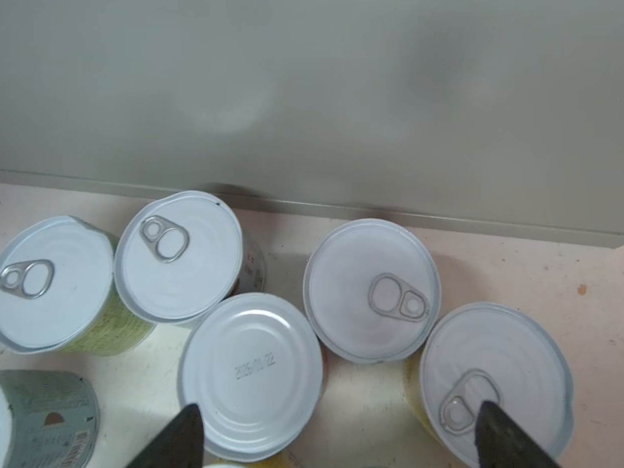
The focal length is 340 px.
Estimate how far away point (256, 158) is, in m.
0.20
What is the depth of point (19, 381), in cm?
19.2
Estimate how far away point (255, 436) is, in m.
0.17
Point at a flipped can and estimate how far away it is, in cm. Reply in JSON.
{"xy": [51, 302], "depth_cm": 19.4}
